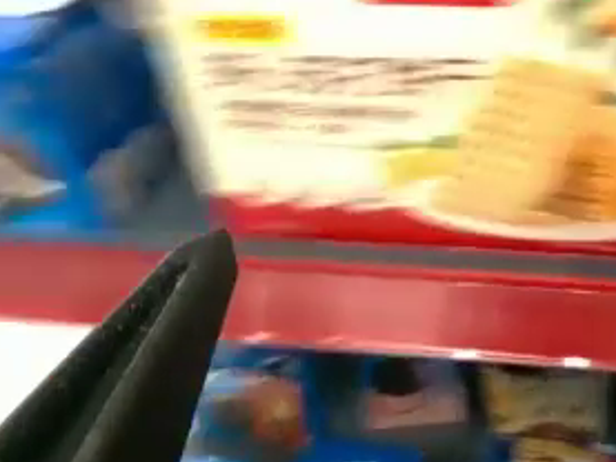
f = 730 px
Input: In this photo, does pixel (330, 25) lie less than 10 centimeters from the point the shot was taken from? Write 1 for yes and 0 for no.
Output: 0
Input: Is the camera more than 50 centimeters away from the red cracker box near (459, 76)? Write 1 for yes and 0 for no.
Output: 0
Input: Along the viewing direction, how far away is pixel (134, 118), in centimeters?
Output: 37.0 centimeters
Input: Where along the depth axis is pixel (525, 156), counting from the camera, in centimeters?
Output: 27.4 centimeters
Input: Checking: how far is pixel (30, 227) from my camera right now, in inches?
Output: 14.4 inches
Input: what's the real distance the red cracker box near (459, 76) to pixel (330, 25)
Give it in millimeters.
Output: 48 millimeters
